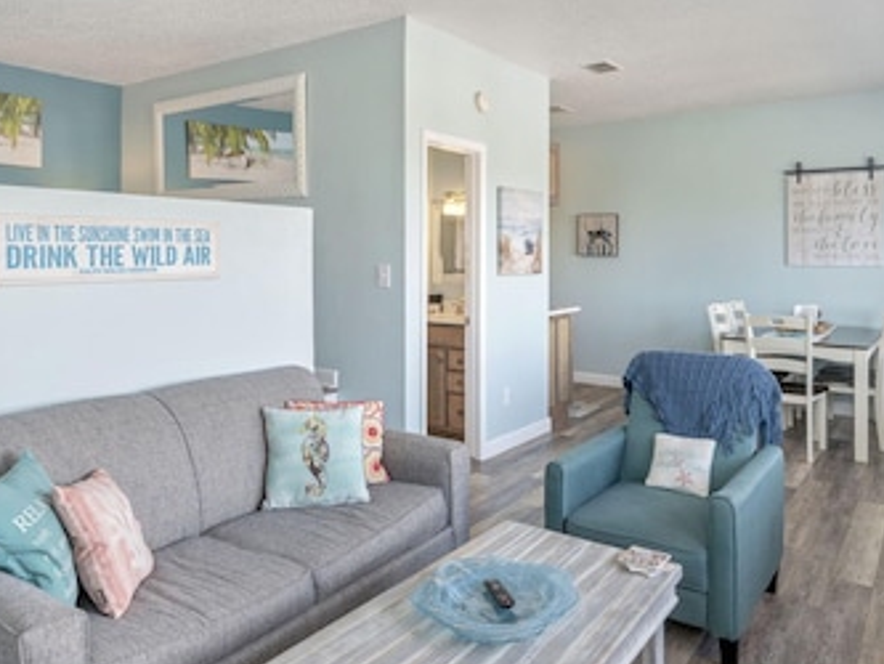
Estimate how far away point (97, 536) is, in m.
1.95
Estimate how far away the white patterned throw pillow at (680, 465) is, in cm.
290.8
